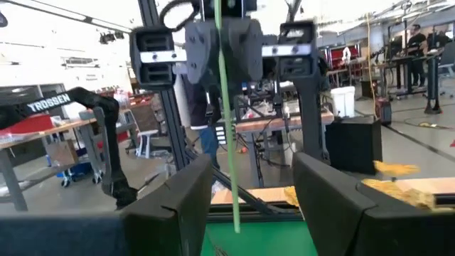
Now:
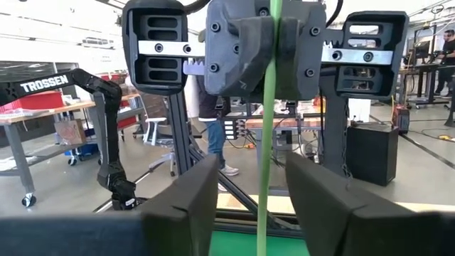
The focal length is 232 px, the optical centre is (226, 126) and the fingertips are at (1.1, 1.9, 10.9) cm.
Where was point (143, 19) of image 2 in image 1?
[142, 40]
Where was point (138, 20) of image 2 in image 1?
[140, 41]
